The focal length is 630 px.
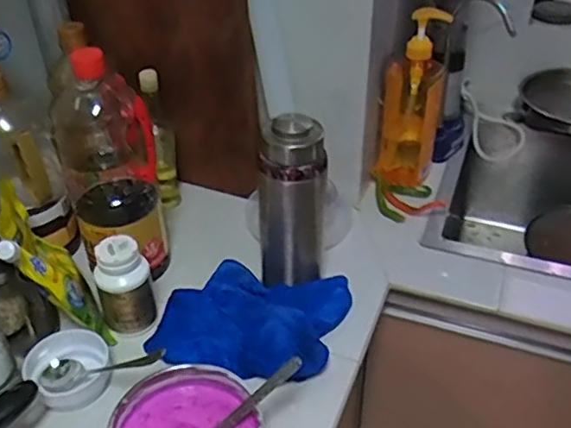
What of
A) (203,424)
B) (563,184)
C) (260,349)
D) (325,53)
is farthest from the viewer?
(563,184)

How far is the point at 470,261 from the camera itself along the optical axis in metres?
0.854

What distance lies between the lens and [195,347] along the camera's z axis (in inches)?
28.32

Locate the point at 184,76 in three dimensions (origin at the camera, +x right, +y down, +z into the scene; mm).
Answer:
(-135, -184, 833)

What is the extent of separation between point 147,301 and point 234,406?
19.0 cm

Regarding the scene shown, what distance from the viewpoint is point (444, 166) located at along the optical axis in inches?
40.47

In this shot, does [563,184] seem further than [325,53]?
Yes

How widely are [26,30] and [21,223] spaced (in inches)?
11.59

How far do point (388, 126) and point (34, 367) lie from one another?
0.598 m

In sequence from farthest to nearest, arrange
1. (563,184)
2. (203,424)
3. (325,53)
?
(563,184)
(325,53)
(203,424)

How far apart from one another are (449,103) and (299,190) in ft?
1.474

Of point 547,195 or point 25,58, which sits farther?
point 547,195

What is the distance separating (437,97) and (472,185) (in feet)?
0.943

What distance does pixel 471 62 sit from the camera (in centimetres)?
118.6

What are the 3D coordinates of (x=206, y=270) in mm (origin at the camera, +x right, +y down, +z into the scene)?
(-128, 91, 1003)

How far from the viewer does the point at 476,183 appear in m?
1.180

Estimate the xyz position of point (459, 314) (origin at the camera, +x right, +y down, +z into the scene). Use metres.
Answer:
(0.228, 0.133, 0.828)

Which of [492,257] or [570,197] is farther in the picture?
[570,197]

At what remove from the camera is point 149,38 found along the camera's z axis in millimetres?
810

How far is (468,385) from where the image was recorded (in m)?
0.999

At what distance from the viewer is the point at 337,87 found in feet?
2.754

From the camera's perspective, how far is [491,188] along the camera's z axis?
117.8 cm

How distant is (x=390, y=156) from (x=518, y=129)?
11.40 inches
